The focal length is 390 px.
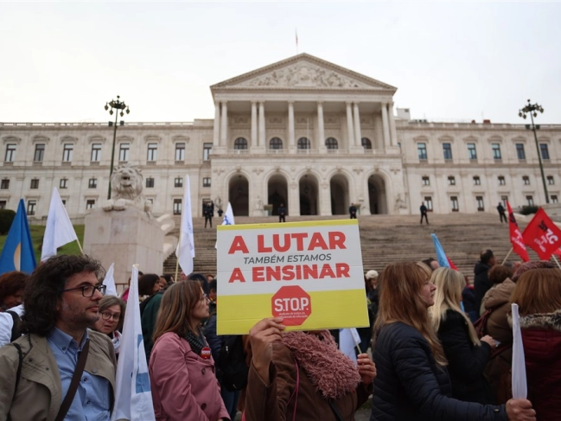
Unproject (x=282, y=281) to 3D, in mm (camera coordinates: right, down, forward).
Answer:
(12, 445, 2453)

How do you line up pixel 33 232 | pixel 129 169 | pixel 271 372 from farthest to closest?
1. pixel 33 232
2. pixel 129 169
3. pixel 271 372

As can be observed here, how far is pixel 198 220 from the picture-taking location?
2948cm

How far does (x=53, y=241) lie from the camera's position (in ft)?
23.0

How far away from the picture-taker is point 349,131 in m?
42.8

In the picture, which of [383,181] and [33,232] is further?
[383,181]

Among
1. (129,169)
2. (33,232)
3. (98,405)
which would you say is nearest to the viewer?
(98,405)

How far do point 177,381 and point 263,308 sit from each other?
3.53 feet

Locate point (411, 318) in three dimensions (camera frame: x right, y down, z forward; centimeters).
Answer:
(93, 77, 277)

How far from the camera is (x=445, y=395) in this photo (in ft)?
8.55

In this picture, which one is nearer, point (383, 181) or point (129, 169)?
point (129, 169)

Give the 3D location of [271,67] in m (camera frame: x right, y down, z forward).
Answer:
(-0.97, -16.19, 44.31)

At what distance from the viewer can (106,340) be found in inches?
115

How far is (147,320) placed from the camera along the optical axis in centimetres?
464

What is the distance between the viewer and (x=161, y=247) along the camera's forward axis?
43.2 feet

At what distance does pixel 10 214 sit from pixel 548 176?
183 feet

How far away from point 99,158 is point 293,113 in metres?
24.0

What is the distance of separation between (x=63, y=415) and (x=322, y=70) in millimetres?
46253

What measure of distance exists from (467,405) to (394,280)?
92 centimetres

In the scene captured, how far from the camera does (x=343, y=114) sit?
151 feet

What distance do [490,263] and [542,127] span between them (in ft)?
177

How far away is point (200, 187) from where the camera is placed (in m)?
45.8

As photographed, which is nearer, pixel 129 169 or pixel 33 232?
pixel 129 169
